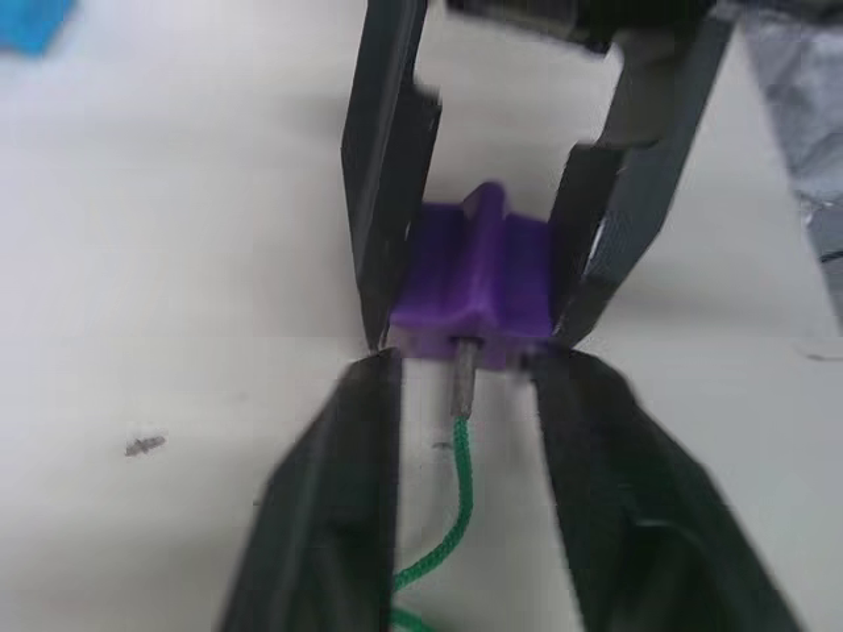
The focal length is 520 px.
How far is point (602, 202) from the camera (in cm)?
9.0
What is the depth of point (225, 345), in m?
0.109
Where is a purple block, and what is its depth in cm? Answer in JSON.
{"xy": [478, 275], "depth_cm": 9.6}
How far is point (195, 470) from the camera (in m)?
0.097
